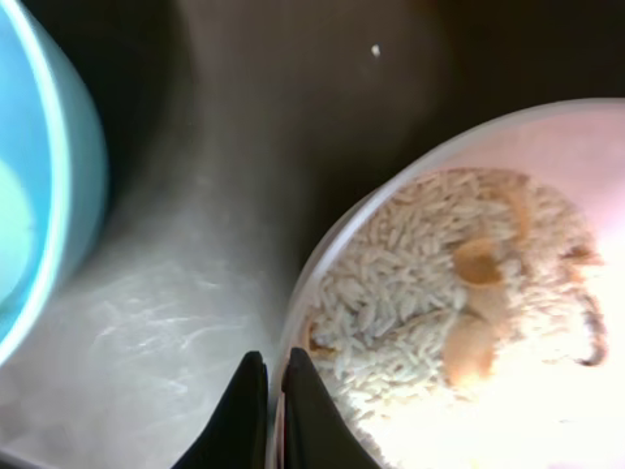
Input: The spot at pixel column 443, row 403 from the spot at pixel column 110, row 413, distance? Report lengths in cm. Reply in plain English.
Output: Between the spot at pixel column 443, row 403 and the spot at pixel column 110, row 413, the distance is 10.8 centimetres.
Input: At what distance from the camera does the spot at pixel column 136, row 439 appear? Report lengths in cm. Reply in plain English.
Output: Measured from the camera, the spot at pixel column 136, row 439 is 13.8 centimetres away.
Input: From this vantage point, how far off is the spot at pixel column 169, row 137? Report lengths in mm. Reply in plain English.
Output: Measured from the camera, the spot at pixel column 169, row 137 is 125 millimetres away.
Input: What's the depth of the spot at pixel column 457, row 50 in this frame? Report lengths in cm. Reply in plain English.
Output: The spot at pixel column 457, row 50 sits 12.6 centimetres from the camera.
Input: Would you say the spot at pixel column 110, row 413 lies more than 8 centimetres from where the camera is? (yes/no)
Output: yes
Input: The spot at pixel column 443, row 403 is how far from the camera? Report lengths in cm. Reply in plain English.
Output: From the lens, the spot at pixel column 443, row 403 is about 13.0 centimetres away.
